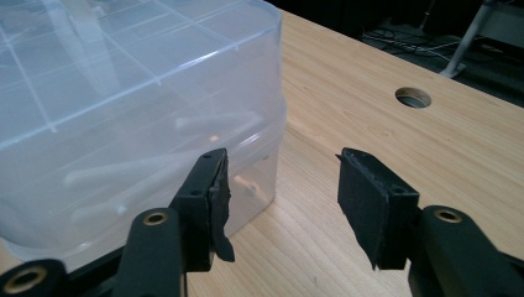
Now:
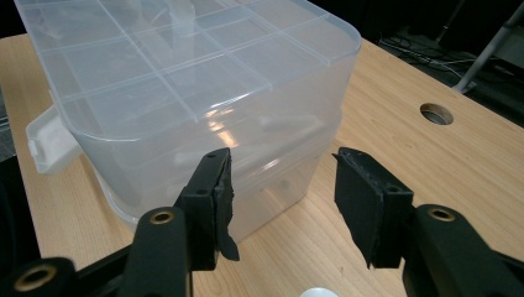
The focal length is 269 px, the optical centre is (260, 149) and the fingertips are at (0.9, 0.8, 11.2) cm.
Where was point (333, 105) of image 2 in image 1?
[272, 97]
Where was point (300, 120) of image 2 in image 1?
[233, 118]
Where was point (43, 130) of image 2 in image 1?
out of view
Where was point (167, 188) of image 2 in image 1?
[73, 212]
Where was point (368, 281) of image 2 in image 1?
[345, 289]
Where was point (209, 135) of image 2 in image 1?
[109, 147]
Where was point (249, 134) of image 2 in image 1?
[165, 140]
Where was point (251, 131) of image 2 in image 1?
[168, 137]
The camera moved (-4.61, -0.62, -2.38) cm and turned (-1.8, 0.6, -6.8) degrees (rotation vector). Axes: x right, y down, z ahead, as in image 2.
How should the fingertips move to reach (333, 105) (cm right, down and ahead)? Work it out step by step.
Same point in image 1: (272, 97)
Lens distortion: small
Without the rotation = (272, 97) rotated by (1.8, -0.6, 6.8) degrees = (276, 90)
Shift in x = 276 − 333 = -57 px
Pixels from centre = 276 − 260 = 16 px
Depth = (focal length × move right − pixels from centre × move ahead) ÷ shift = (269 × (-4.61) − 16 × (-2.38)) ÷ (-57) = (-1240.09 − (-38.08)) ÷ (-57) = -1202.01 ÷ (-57) = 21.1 cm
Right of the camera = (x − centre x) × depth ÷ focal length = (333 − 260) × 21.1 ÷ 269 = 5.7 cm
Down from the camera = (y − centre y) × depth ÷ focal length = (105 − 149) × 21.1 ÷ 269 = -3.5 cm
Offset = (right, down, depth) − fingertips = (5.7, -3.5, 21.1) − (0.9, 0.8, 11.2) = (4.8, -4.3, 9.9) cm
Would closing now pinch that exact spot? no
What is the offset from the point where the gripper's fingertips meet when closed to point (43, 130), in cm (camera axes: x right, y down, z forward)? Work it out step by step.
Same point in image 1: out of view, so can't triangulate
Depth ≈ 25.2 cm
Right of the camera ≈ -20.6 cm
Down from the camera ≈ -1.8 cm
Offset = (right, down, depth) − fingertips = (-20.6, -1.8, 25.2) − (0.9, 0.8, 11.2) = (-21.5, -2.6, 14.0) cm
Would closing now pinch that exact spot? no
